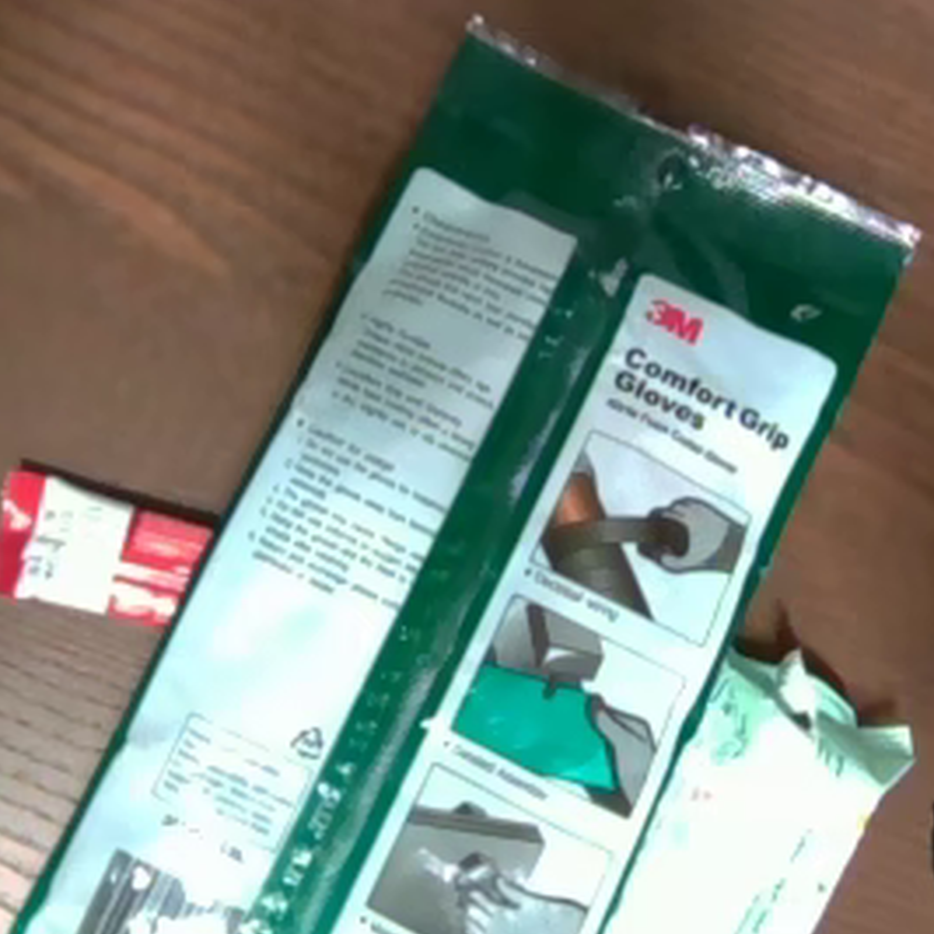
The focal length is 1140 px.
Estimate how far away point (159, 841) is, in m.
0.28
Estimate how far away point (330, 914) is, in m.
0.28
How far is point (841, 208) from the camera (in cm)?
31.7
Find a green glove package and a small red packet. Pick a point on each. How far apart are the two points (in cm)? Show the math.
Green glove package: pixel (358, 827), depth ≈ 28.4 cm
Small red packet: pixel (103, 550), depth ≈ 30.4 cm
Gap in the image plane ≈ 9.6 cm
Depth gap = 30.4 - 28.4 = 2.0 cm
Distance = √(gap in the image plane² + depth gap²) = √(9.6² + 2.0²) = 9.8 cm
